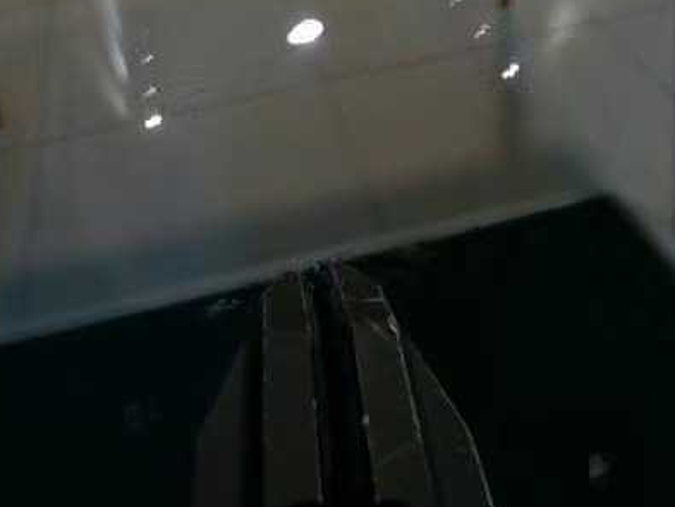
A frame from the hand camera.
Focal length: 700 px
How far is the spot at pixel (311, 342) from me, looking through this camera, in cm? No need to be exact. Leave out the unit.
9
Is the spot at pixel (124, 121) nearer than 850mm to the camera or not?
No
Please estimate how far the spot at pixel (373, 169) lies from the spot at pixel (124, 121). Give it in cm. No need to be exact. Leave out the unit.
47
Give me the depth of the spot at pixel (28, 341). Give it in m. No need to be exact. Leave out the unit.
0.95
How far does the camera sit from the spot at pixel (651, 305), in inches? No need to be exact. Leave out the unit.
37
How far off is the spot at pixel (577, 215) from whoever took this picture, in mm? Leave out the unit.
1038
